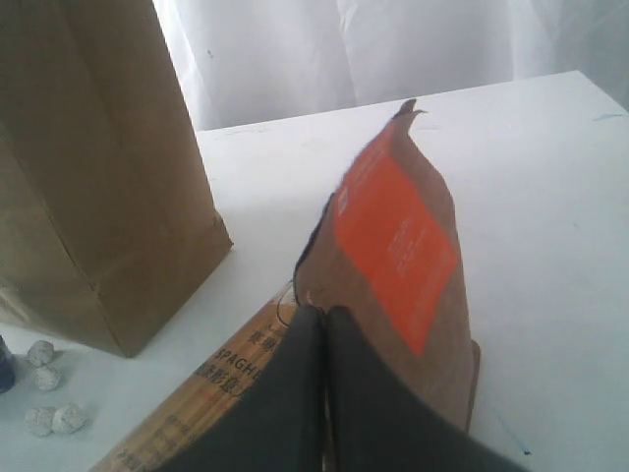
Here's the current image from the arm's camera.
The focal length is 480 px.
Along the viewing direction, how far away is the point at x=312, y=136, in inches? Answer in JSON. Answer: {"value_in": 27.4}
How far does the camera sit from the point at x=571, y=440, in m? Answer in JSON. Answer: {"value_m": 0.259}
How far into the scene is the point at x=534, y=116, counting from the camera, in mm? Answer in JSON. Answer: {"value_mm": 598}
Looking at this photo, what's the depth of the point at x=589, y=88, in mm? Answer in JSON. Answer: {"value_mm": 638}
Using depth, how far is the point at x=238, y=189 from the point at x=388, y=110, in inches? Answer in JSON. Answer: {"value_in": 10.5}
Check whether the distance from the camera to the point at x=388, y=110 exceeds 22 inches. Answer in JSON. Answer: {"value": true}
